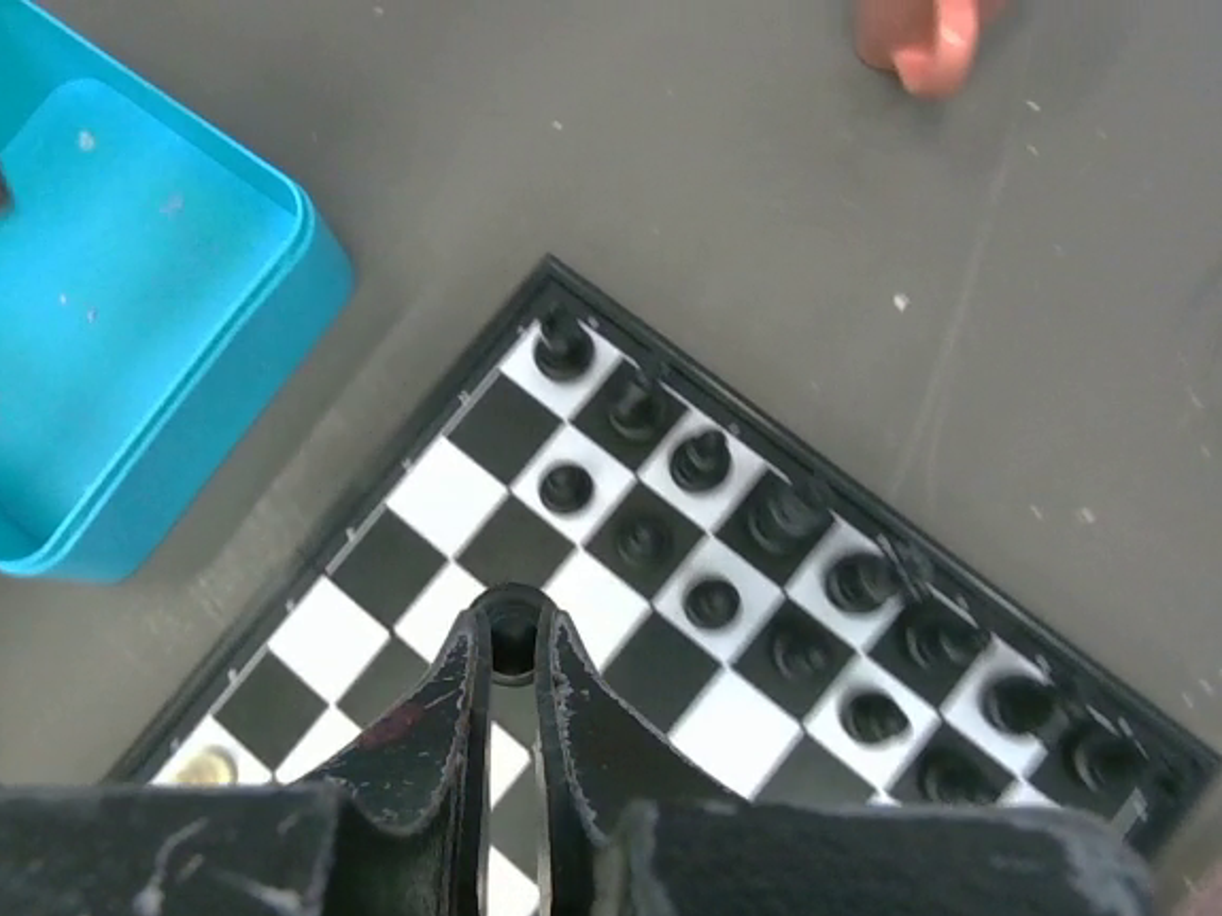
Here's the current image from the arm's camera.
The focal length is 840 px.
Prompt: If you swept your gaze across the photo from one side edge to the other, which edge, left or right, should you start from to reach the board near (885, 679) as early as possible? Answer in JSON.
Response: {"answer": "right"}

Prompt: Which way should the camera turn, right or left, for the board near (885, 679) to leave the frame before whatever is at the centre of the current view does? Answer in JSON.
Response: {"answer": "left"}

